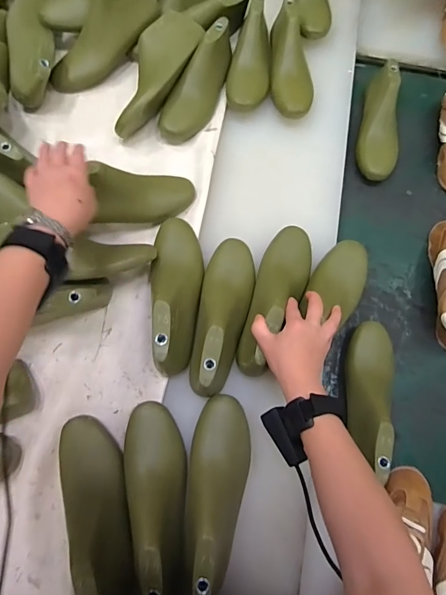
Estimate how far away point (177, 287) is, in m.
0.53
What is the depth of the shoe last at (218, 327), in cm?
55.8
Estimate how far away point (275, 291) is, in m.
0.52
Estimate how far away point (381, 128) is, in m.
0.68
